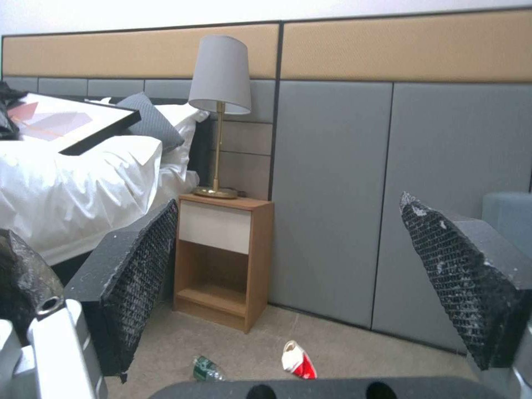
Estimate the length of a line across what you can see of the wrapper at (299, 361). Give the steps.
Actual size: about 9.8 cm
Edges: (288, 372), (307, 354)
Size in pixels = sqrt((307 - 288)^2 + (372 - 354)^2) = 26 px
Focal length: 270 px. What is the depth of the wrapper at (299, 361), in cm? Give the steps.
Depth = focal length * actual size / size in pixels = 270 * 9.8 / 26 = 101.8 cm
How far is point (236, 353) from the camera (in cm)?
101.1
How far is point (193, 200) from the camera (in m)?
1.150
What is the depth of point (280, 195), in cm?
136.0
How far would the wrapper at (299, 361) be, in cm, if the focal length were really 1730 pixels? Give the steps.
Depth = focal length * actual size / size in pixels = 1730 * 9.8 / 26 = 652.1 cm
